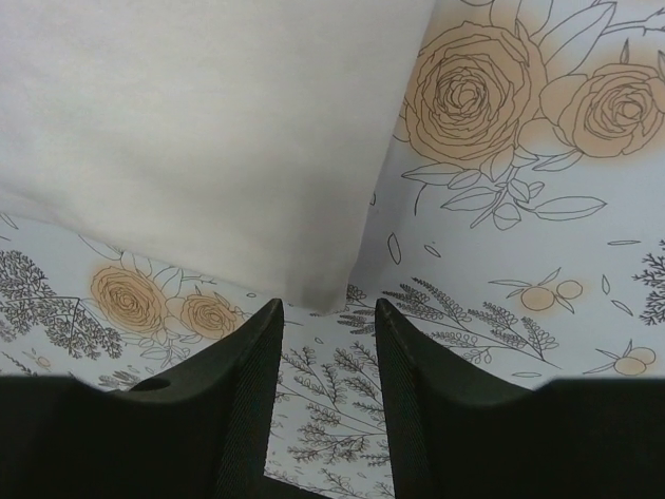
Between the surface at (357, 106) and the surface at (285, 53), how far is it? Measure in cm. It comes to 3 cm.
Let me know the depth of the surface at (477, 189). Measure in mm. Depth: 136 mm.
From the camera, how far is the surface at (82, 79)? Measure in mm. 135 mm from the camera.
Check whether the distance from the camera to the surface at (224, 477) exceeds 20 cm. nope
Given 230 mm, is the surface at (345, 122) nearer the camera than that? yep
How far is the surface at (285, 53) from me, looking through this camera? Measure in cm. 12 cm, roughly.
